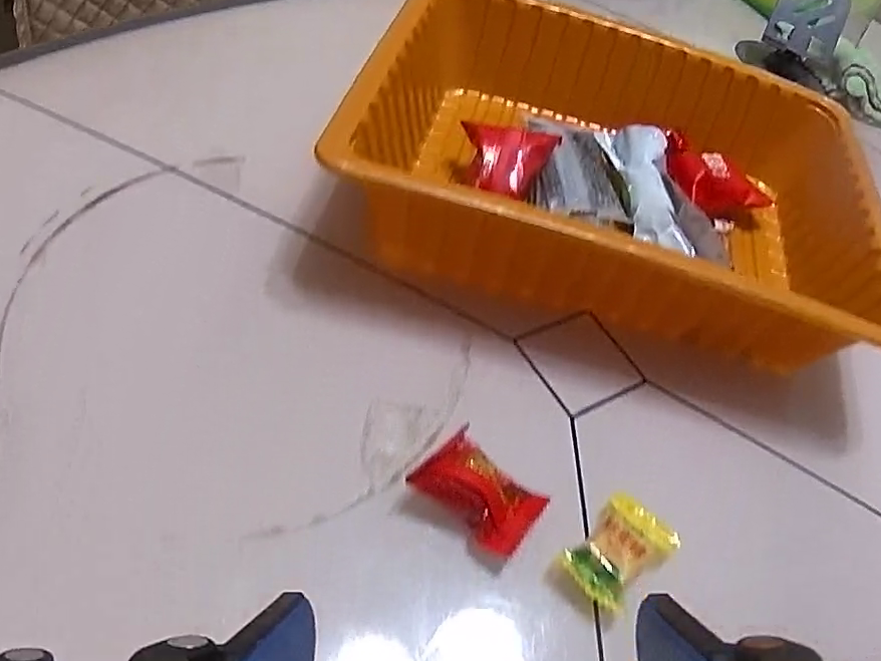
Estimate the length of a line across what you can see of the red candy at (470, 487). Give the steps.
Physical span ≈ 4.5 cm
Edge pixels: (430, 454), (527, 534)
Apparent span = √((527 − 430)² + (534 − 454)²) = 126 px
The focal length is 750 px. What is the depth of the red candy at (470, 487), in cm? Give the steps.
Depth = focal length × physical span ÷ apparent span = 750 × 4.5 ÷ 126 = 26.8 cm
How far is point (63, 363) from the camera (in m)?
0.28
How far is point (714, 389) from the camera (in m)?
0.34
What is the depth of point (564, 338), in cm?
33.9
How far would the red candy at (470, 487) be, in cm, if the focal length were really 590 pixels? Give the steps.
Depth = focal length × physical span ÷ apparent span = 590 × 4.5 ÷ 126 = 21.1 cm
